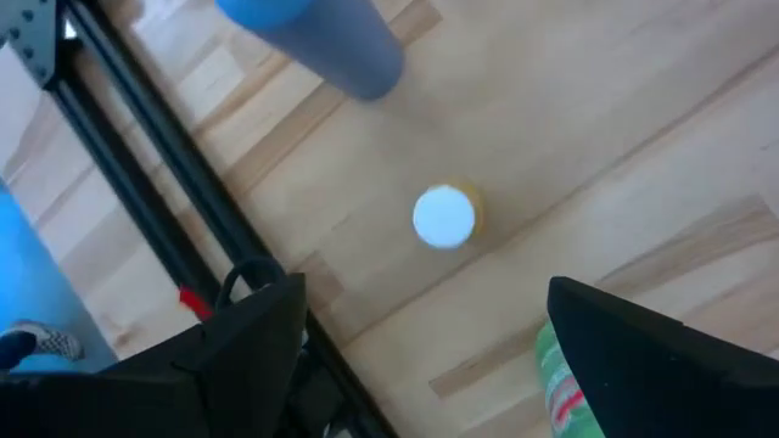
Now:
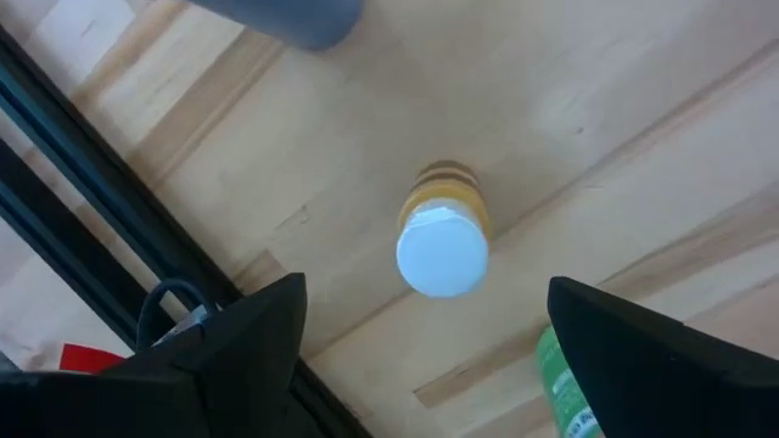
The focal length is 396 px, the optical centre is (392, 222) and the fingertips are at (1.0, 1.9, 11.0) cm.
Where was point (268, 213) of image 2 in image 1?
[321, 221]
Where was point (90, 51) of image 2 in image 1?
[211, 100]
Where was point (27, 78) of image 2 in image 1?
[167, 118]
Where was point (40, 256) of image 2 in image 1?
[150, 245]
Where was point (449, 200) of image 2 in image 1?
[454, 189]
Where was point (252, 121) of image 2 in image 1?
[317, 150]
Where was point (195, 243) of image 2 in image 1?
[263, 243]
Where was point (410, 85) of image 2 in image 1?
[438, 124]
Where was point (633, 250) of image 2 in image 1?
[627, 250]
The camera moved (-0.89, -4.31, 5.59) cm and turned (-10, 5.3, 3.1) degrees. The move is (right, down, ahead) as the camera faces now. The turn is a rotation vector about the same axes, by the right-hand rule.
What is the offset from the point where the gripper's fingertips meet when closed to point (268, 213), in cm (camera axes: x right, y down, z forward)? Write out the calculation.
In image 1: (321, 221)
Lens distortion: small
Without the rotation = (321, 221) rotated by (10, -5.3, -3.1) degrees = (279, 155)
Disparity in y = 155 - 213 = -58 px
Pixels from centre = 155 - 222 = -67 px
Depth = (focal length * move down - pixels from centre * move ahead) / disparity = (396 * (-4.31) - (-67) * 5.59) / (-58) = (-1706.76 - (-374.53)) / (-58) = -1332.23 / (-58) = 23.0 cm
Right of the camera = (x - centre x) * depth / focal length = (268 - 392) * 23.0 / 396 = -7.2 cm
Down from the camera = (y - centre y) * depth / focal length = (213 - 222) * 23.0 / 396 = -0.5 cm
From the fingertips = (right, down, depth) - fingertips = (-7.2, -0.5, 23.0) - (1.0, 1.9, 11.0) = (-8.2, -2.4, 12.0) cm
Would the fingertips close on that exact spot? no
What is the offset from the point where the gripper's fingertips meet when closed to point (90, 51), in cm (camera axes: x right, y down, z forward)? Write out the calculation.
In image 1: (211, 100)
Lens distortion: small
Without the rotation = (211, 100) rotated by (10, -5.3, -3.1) degrees = (140, 23)
Disparity in x = 140 - 90 = 50 px
Pixels from centre = 140 - 392 = -252 px
Depth = (focal length * move right - pixels from centre * move ahead) / disparity = (396 * (-0.89) - (-252) * 5.59) / 50 = (-352.44 - (-1408.68)) / 50 = 1056.24 / 50 = 21.1 cm
Right of the camera ≈ -16.3 cm
Down from the camera ≈ -9.3 cm
From the fingertips = (right, down, depth) - fingertips = (-16.3, -9.3, 21.1) - (1.0, 1.9, 11.0) = (-17.3, -11.2, 10.1) cm
Would the fingertips close on that exact spot? no
